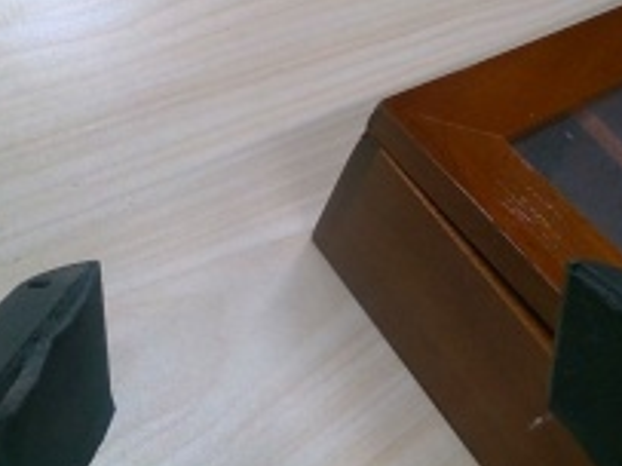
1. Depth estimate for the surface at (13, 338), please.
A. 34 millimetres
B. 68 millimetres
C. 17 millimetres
B. 68 millimetres
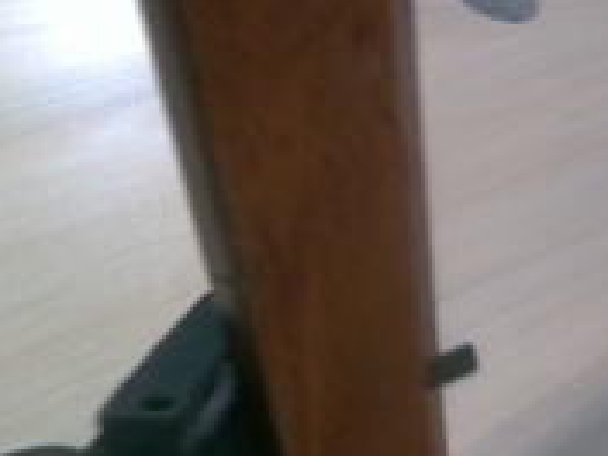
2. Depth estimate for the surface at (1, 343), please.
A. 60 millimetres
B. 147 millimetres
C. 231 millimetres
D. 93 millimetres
C. 231 millimetres
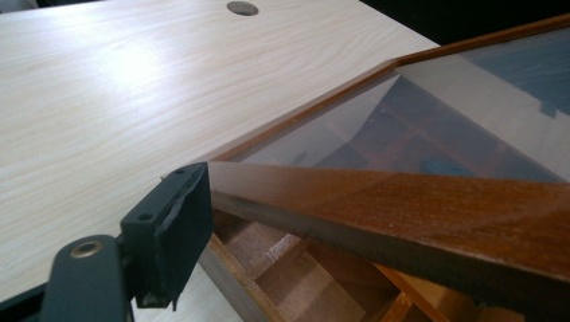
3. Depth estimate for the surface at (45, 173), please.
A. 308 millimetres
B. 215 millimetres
B. 215 millimetres
